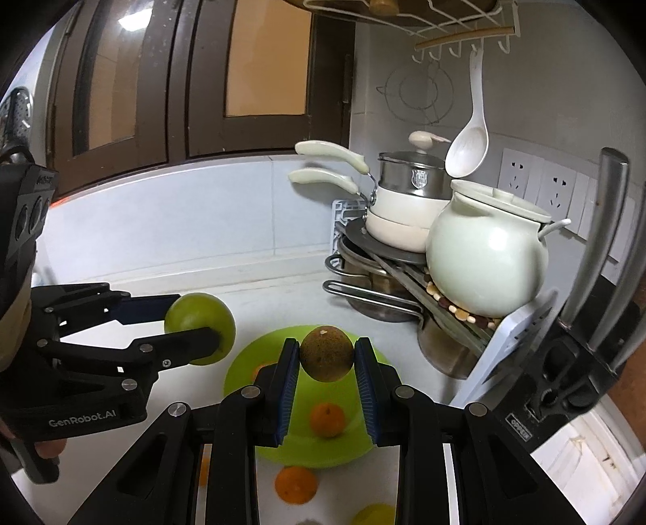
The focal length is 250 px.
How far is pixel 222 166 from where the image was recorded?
1.311 feet

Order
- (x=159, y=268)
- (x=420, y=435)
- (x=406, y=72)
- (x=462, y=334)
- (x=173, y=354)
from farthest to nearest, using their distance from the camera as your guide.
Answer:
(x=159, y=268) → (x=406, y=72) → (x=462, y=334) → (x=173, y=354) → (x=420, y=435)

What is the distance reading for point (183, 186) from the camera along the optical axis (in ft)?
1.272

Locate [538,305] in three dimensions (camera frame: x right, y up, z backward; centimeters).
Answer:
(22.5, -3.0, -19.2)

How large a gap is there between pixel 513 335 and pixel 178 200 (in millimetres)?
545

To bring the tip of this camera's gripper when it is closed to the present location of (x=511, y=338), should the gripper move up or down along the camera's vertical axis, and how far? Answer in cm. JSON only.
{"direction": "down", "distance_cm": 2.0}

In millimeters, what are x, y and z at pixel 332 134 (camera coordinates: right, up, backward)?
(13, 322, -496)

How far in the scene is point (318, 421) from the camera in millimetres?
235

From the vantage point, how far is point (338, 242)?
1.478 ft

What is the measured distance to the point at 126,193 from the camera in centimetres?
34.3

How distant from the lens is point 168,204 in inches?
15.48

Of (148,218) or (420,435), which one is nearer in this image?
(420,435)

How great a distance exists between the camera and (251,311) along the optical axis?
44.0 cm

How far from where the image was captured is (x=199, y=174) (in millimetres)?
390

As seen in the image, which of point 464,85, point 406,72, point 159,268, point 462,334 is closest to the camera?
point 462,334

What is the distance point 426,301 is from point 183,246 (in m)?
0.452

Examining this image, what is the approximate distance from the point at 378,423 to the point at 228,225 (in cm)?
47.1

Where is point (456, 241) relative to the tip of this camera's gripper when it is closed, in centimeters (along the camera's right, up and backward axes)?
(13.0, 7.3, -9.6)

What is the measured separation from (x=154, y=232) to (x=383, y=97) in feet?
1.742

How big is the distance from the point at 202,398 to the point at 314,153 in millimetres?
412

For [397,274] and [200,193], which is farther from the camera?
[200,193]

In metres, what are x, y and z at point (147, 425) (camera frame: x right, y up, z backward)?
(-0.234, -0.191, -0.217)

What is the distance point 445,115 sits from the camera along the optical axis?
1.108 feet

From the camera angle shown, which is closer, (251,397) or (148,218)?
(251,397)

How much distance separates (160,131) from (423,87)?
52.5cm

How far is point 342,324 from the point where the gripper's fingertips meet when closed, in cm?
30.1

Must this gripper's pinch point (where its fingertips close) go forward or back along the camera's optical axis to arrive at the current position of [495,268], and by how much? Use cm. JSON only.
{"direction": "forward", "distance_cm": 6.8}
